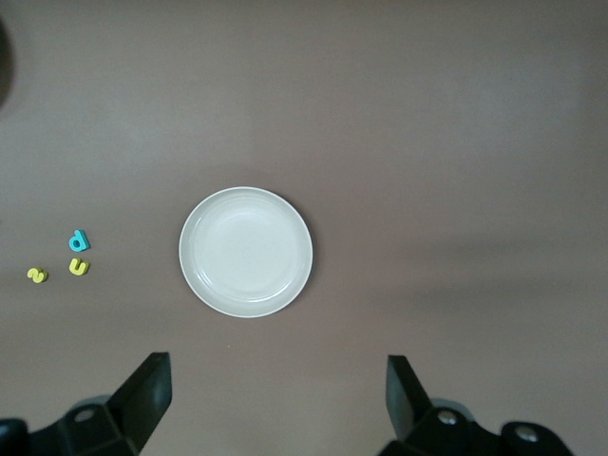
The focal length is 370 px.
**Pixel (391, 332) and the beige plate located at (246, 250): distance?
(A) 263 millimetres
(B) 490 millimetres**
(A)

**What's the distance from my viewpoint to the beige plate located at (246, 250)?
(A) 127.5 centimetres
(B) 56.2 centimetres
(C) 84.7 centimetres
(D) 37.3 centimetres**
(B)

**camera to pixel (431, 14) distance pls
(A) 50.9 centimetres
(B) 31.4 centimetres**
(A)

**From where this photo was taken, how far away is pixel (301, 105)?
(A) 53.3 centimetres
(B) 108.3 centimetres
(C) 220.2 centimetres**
(A)

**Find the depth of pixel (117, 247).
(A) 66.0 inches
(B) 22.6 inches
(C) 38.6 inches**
(B)

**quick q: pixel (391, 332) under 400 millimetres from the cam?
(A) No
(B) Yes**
(A)

